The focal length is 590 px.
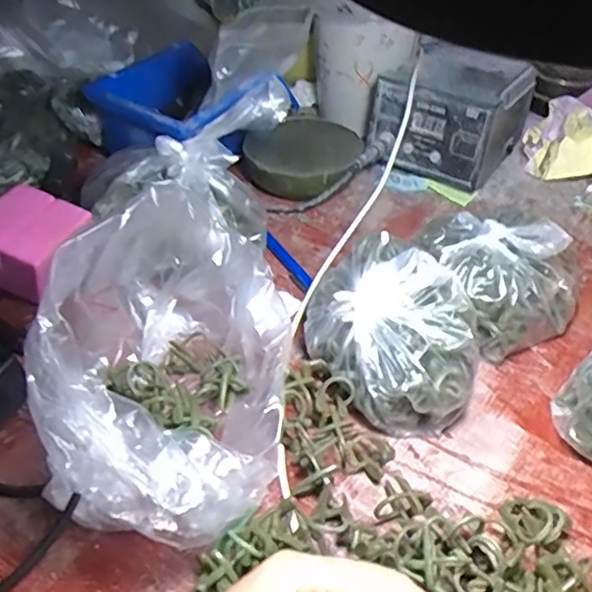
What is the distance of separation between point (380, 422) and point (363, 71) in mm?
367

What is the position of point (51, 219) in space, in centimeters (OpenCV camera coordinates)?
(-18.2, -5.7, 43.9)

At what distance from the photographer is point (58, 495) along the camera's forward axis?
32.2 cm

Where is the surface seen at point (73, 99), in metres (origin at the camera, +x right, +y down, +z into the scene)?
(-0.218, -0.192, 0.580)

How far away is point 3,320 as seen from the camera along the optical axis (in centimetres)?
43.7

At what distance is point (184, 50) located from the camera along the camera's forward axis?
640 mm

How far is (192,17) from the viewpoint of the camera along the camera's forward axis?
2.470 ft

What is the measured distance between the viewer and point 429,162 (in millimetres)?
558

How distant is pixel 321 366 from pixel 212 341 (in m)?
0.079

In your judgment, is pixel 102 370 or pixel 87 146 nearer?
pixel 102 370

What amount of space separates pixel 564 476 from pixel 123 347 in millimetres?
285

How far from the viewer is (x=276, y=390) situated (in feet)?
1.175

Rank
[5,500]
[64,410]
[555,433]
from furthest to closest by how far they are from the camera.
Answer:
1. [555,433]
2. [5,500]
3. [64,410]

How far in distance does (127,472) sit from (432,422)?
7.35 inches

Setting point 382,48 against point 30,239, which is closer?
point 30,239

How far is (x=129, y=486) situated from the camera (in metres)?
0.279

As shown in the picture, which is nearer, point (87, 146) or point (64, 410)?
point (64, 410)

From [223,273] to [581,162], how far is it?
0.374m

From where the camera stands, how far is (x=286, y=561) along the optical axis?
0.751 ft

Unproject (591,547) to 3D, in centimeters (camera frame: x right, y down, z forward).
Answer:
(16.0, 13.6, 32.1)

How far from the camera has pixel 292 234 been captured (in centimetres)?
52.0

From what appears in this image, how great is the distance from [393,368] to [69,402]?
0.180 metres

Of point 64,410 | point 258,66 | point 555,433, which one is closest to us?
point 64,410
